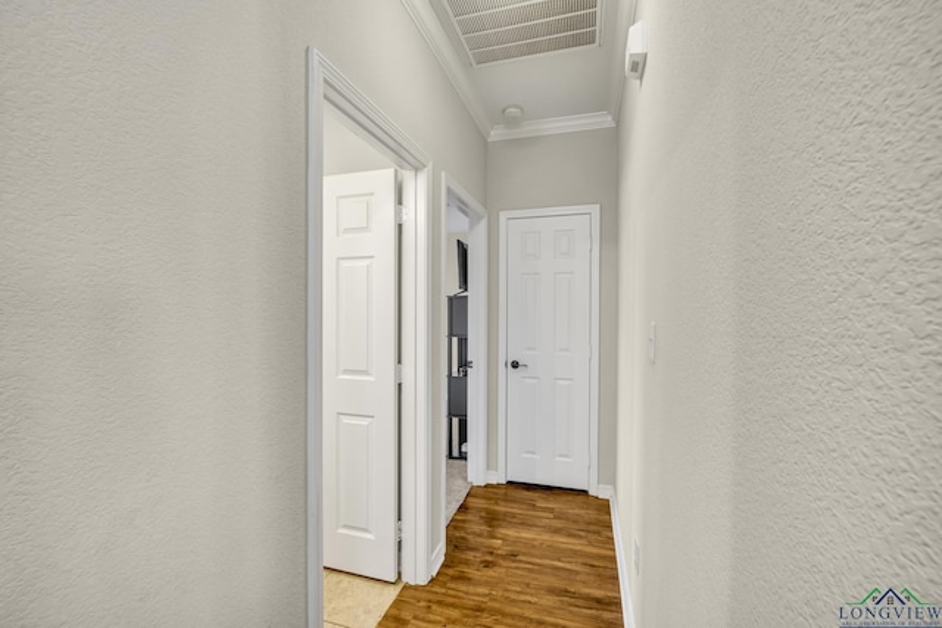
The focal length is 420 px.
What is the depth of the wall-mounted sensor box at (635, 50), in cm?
151.6
